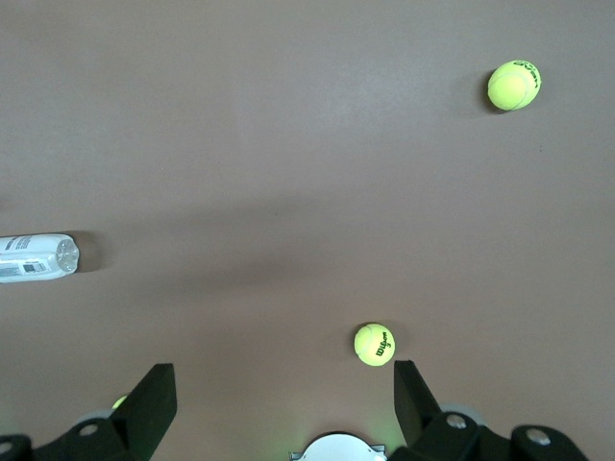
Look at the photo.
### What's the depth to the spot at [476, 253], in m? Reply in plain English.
About 0.629 m.

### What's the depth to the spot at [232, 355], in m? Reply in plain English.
About 0.683 m.

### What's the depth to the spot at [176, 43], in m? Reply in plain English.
About 0.557 m.

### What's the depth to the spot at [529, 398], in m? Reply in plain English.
About 0.695 m.

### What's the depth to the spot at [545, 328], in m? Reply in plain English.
About 0.660 m.

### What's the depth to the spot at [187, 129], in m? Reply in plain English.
About 0.587 m.

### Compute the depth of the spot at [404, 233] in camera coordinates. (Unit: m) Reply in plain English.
Maybe 0.623 m.

